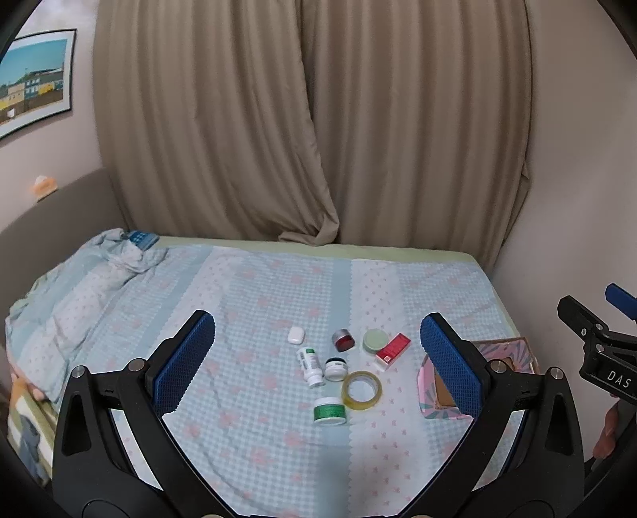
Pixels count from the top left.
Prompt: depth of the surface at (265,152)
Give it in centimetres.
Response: About 94.0 cm.

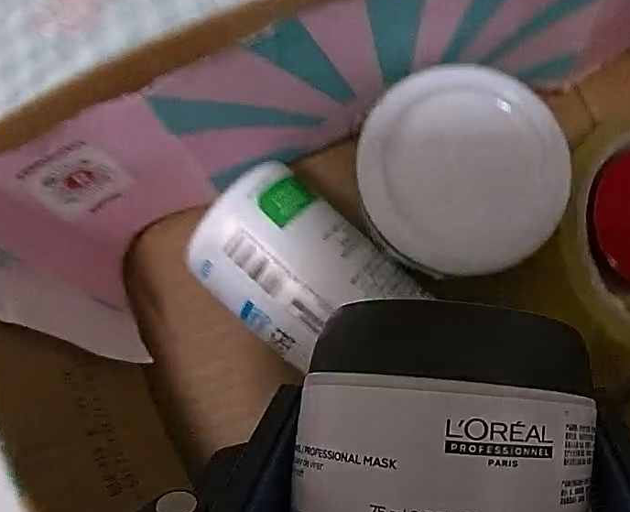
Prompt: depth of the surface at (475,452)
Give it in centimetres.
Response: About 8.3 cm.

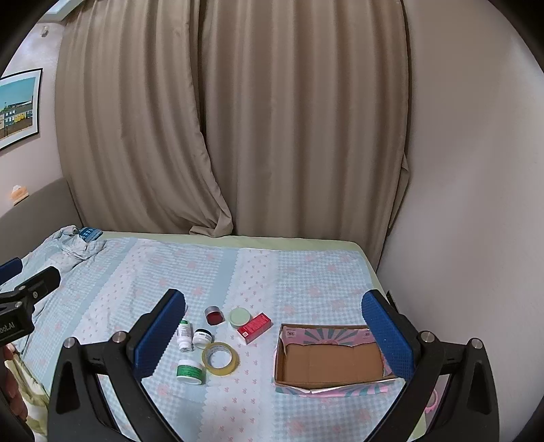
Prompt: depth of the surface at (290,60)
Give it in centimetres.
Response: About 62.6 cm.

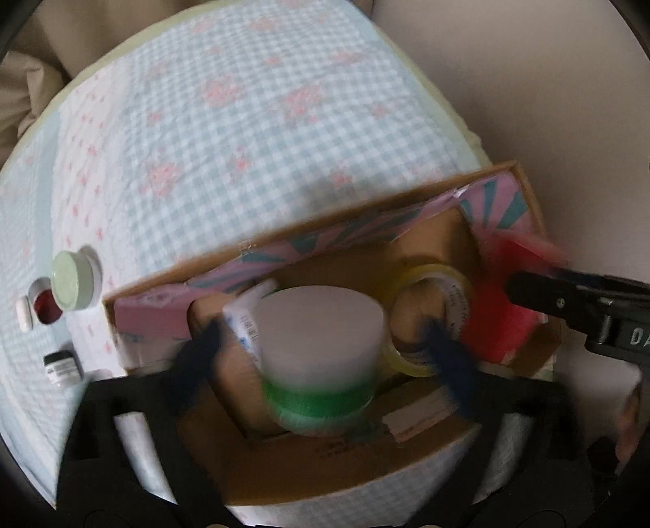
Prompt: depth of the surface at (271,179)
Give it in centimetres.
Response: About 23.2 cm.

